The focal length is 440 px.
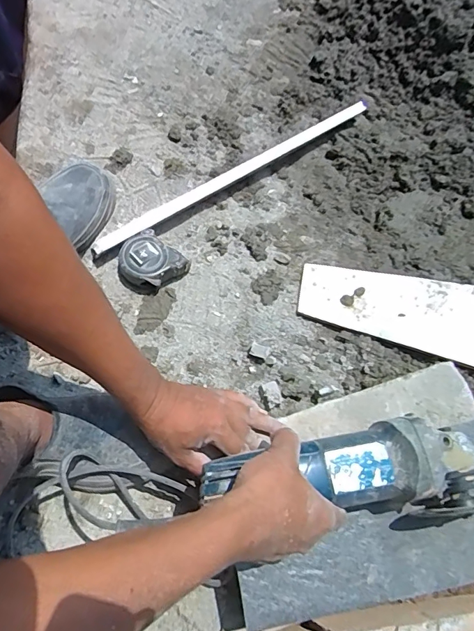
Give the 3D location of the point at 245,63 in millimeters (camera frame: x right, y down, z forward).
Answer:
(12, -424, 763)

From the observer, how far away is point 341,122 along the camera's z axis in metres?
0.726

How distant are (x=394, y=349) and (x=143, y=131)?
0.488 metres

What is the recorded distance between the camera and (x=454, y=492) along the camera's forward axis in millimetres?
414

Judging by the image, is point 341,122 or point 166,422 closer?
point 166,422

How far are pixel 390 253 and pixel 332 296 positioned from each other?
118 millimetres

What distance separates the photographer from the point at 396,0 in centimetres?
78.3

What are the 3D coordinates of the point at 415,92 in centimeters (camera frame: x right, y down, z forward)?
(29.7, -37.2, 77.5)

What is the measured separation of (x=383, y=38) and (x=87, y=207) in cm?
59.5

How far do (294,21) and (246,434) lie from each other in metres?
0.762

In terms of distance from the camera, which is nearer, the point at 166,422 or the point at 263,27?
the point at 166,422

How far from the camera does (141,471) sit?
0.474 m

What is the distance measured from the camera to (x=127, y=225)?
611 mm

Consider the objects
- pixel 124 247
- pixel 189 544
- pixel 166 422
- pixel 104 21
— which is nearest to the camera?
pixel 189 544

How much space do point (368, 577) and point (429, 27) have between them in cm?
81.8

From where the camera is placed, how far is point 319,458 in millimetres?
391

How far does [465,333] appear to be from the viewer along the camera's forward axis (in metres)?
0.587

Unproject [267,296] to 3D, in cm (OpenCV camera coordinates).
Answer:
(4.0, -2.5, 60.9)

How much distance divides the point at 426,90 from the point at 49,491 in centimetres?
83.8

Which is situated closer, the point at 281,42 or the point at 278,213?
the point at 278,213

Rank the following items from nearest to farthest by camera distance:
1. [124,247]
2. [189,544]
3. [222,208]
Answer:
[189,544] < [124,247] < [222,208]

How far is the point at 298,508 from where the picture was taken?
1.088ft

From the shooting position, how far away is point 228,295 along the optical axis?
1.995 ft
